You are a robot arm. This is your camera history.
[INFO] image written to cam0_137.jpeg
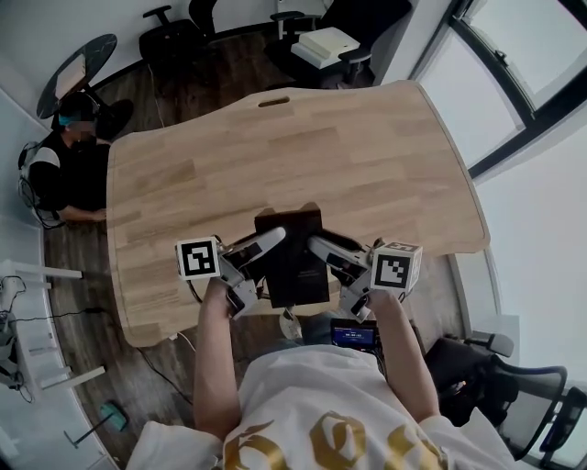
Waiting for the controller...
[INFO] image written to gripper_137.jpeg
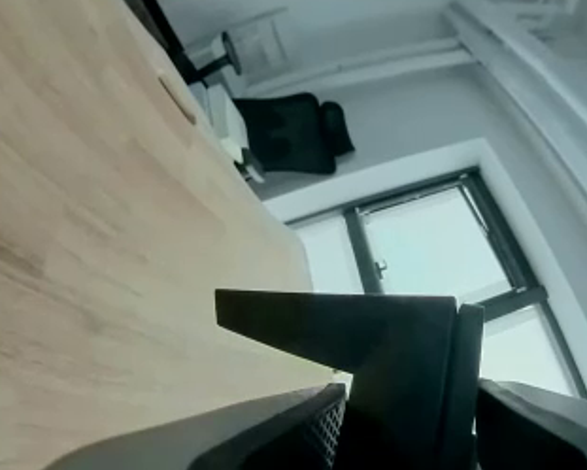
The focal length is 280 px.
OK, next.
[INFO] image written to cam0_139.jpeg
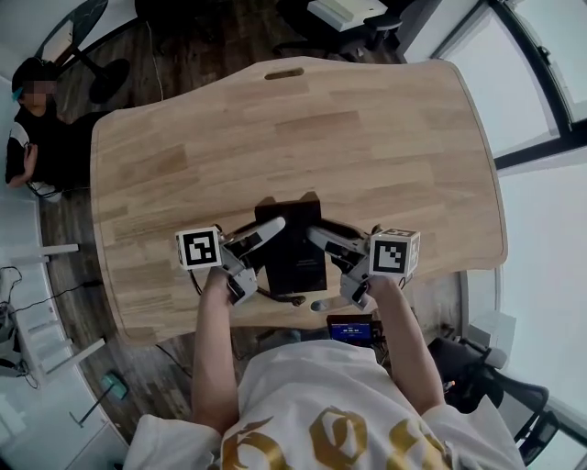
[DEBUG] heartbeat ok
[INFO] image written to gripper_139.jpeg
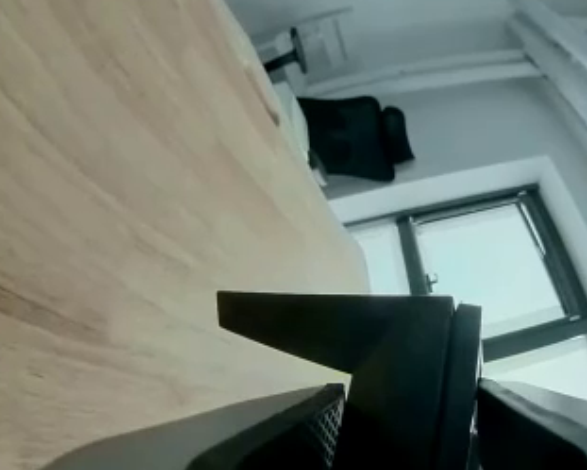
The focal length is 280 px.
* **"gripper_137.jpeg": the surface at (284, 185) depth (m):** 1.81
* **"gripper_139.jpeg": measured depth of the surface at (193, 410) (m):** 0.21
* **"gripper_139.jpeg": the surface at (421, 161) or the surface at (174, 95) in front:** surface at (174, 95)
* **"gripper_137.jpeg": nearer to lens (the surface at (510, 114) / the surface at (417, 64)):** surface at (510, 114)
